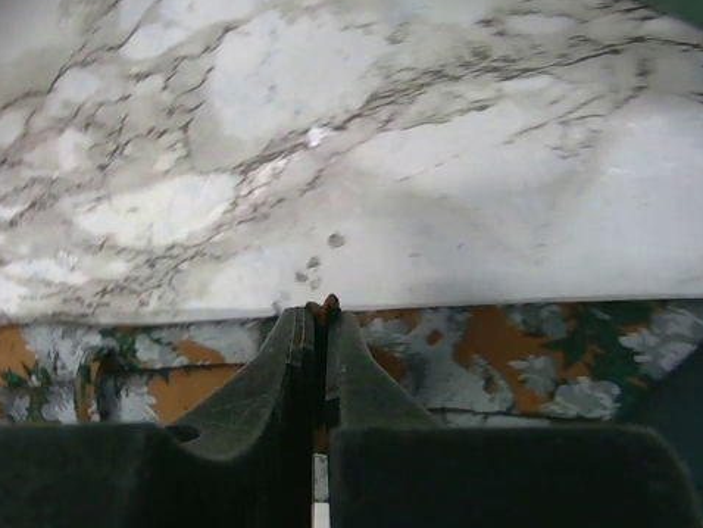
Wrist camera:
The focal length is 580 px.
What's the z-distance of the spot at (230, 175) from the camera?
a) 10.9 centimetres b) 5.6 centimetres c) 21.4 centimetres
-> c
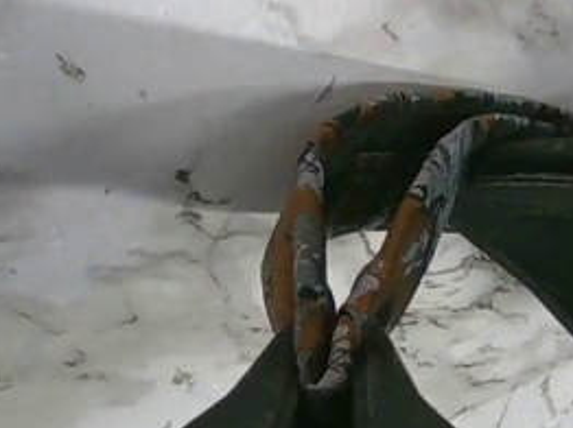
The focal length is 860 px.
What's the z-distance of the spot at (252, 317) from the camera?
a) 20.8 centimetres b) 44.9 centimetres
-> a
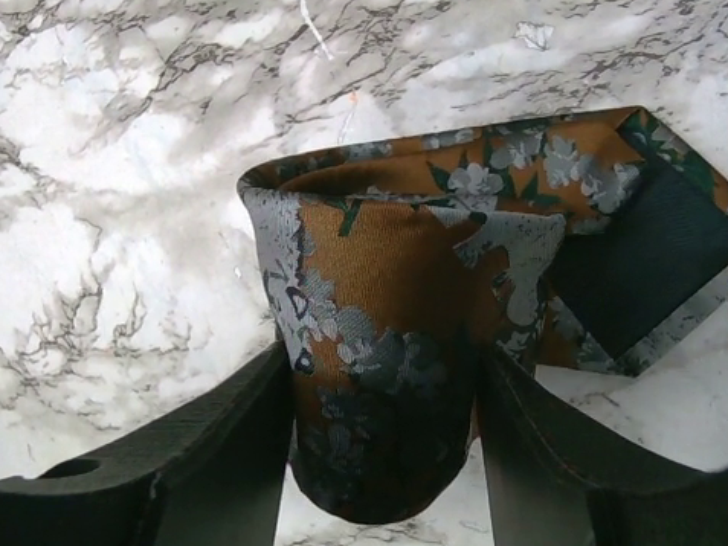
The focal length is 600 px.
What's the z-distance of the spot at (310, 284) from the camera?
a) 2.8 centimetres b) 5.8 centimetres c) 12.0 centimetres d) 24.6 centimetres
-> c
